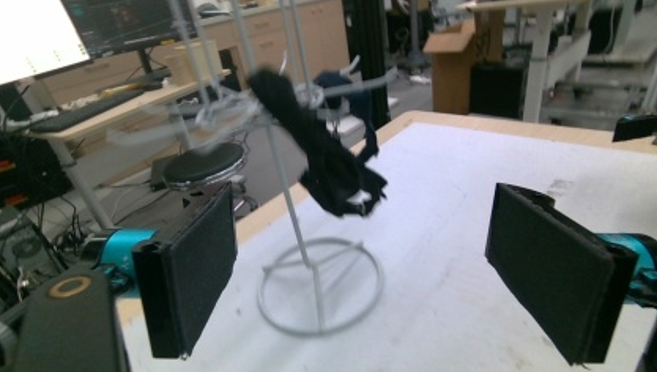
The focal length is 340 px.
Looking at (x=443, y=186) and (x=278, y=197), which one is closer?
(x=443, y=186)

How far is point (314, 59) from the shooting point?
3.074 m

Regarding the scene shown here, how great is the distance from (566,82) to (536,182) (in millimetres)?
2219

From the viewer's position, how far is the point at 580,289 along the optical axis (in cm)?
6.8

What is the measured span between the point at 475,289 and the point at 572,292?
28.9cm

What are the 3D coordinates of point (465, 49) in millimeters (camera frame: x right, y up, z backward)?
(815, 810, -2026)

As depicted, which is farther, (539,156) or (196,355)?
(539,156)

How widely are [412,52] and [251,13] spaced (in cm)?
156.2

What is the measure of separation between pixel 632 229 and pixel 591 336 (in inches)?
15.93

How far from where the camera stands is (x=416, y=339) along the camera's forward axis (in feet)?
0.978

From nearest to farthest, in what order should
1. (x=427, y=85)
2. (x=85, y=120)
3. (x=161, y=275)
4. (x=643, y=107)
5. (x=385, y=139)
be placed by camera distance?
1. (x=161, y=275)
2. (x=385, y=139)
3. (x=85, y=120)
4. (x=643, y=107)
5. (x=427, y=85)

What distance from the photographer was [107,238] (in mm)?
76

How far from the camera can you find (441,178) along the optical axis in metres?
0.512

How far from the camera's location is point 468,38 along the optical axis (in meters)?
1.999

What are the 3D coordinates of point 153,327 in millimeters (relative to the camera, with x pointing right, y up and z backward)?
(-36, -29, -70)

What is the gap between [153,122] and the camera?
1.926 meters

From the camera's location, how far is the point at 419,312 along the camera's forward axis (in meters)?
0.321
